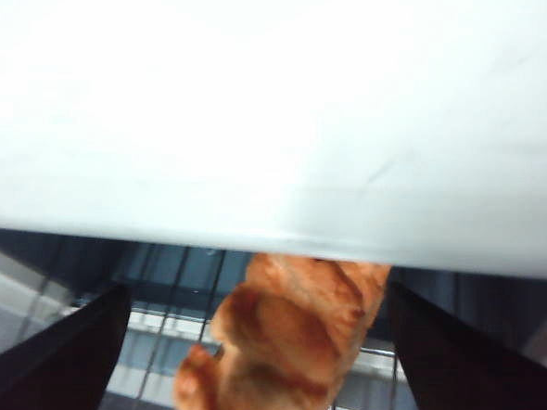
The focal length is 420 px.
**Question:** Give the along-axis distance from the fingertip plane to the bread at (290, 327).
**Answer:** 0.020 metres.

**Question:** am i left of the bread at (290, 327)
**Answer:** Yes.

